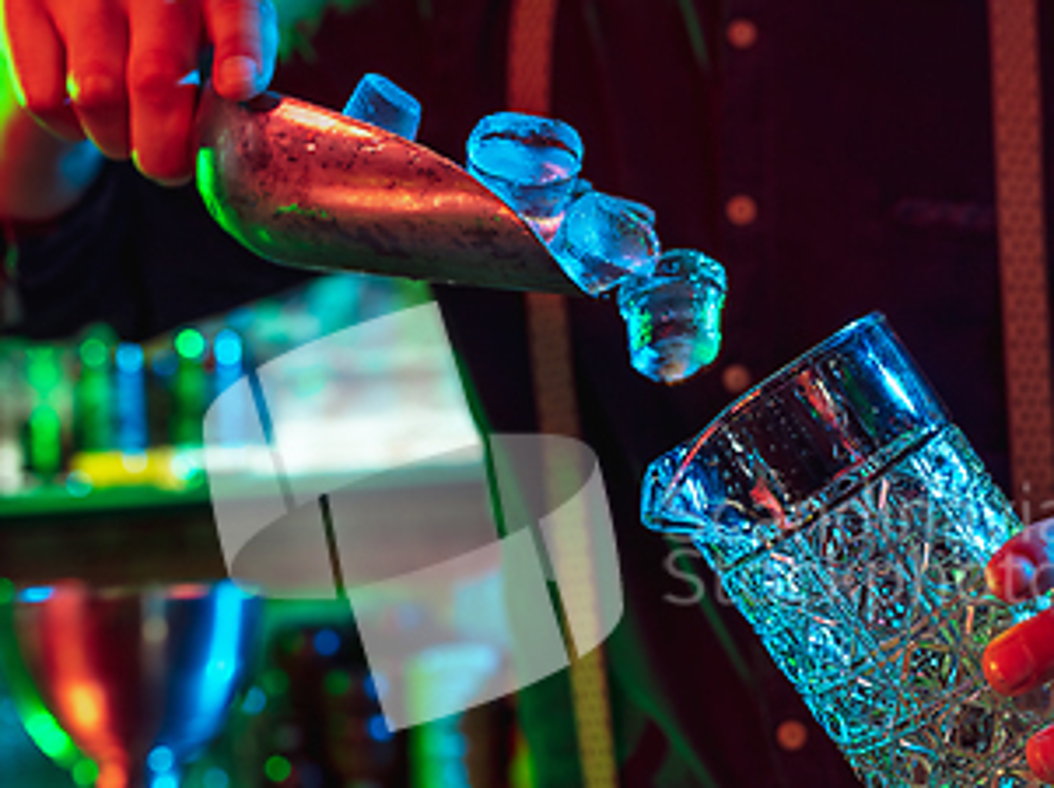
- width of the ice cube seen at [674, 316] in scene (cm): 2.9
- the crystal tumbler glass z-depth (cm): 55.5
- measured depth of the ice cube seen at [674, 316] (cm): 57.5
